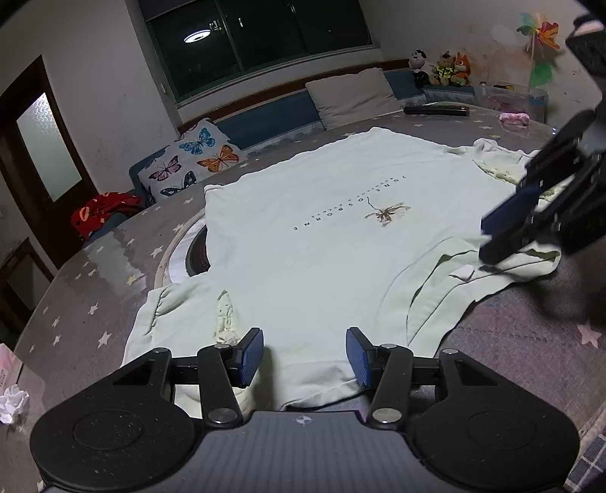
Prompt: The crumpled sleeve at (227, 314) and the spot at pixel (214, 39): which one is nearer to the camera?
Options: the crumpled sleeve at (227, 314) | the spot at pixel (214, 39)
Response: the crumpled sleeve at (227, 314)

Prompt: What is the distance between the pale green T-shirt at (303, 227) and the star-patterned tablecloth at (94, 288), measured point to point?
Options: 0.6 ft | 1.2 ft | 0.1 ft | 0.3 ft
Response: 1.2 ft

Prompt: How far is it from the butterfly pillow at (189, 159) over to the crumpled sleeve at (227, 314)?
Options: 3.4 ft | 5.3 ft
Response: 5.3 ft

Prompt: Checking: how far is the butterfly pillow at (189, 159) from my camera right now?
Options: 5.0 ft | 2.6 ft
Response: 5.0 ft

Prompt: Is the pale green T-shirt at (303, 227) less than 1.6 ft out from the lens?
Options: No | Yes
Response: Yes

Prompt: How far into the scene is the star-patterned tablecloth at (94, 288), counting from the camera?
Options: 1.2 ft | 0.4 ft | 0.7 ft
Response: 1.2 ft

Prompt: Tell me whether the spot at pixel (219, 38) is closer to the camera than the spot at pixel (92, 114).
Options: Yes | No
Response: No

